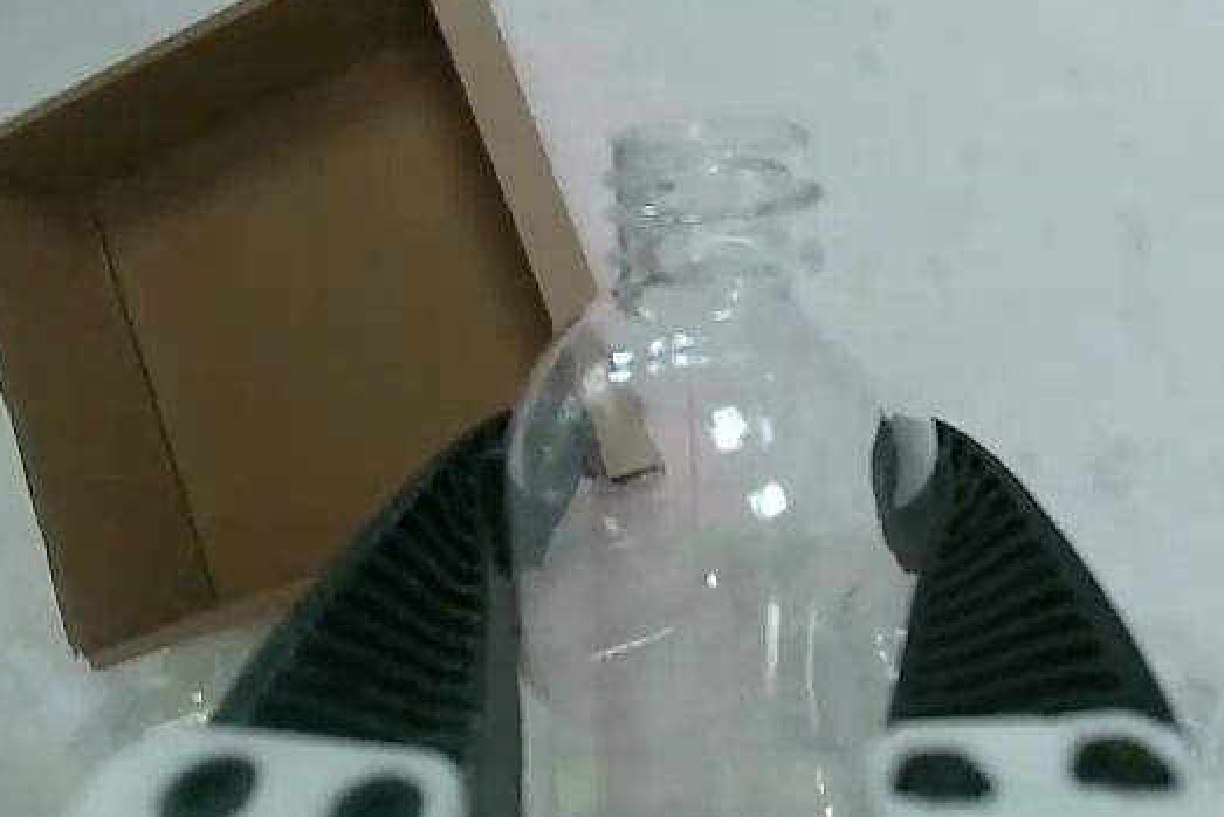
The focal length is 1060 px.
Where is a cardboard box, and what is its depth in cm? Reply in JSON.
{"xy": [272, 253], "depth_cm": 32.5}
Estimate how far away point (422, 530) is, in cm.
10.5
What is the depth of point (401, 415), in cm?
31.5
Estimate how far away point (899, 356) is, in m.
0.286
